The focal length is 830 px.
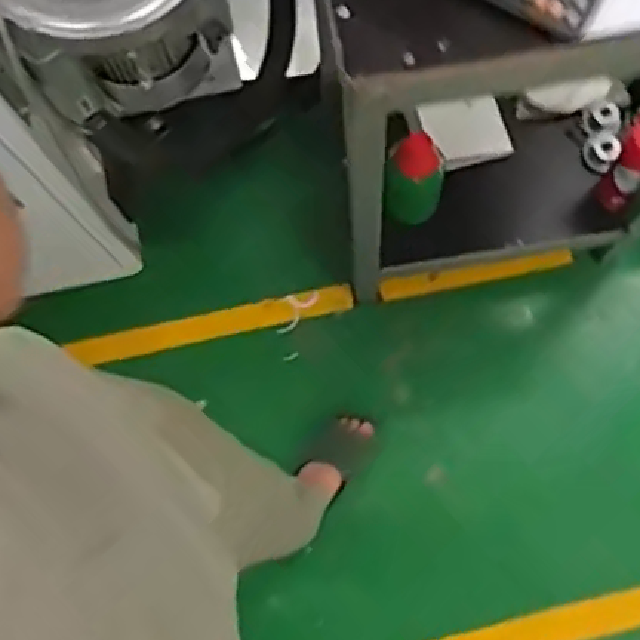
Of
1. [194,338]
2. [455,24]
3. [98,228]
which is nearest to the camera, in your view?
[455,24]

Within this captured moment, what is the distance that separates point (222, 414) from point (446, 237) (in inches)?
19.67

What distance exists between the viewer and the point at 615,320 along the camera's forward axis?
145.7 cm

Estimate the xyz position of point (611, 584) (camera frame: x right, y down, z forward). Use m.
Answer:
(0.493, 0.444, 1.374)

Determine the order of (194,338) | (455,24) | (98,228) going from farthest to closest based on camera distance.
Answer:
(194,338) > (98,228) > (455,24)

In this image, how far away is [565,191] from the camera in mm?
1367

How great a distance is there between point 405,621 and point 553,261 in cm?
66.3

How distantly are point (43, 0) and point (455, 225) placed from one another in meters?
0.847

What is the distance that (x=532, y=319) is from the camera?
1.482m

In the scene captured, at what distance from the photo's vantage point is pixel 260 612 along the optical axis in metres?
1.395

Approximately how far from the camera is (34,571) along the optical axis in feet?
0.845

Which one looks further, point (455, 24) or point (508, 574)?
point (508, 574)

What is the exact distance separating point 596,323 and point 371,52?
88.8 centimetres

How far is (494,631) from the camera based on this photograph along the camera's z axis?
1382 mm

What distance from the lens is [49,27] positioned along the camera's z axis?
2.583 ft

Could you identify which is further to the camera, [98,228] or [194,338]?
[194,338]

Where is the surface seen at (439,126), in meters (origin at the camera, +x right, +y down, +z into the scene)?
(0.196, -0.315, 1.314)

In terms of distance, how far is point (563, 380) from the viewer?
1.423 meters

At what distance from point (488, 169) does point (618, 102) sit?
0.242 meters

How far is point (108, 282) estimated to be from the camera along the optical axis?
1400 mm

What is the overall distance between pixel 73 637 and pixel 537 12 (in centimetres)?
66.1

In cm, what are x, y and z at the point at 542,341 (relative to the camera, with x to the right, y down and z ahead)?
(40.3, 3.7, 145.7)
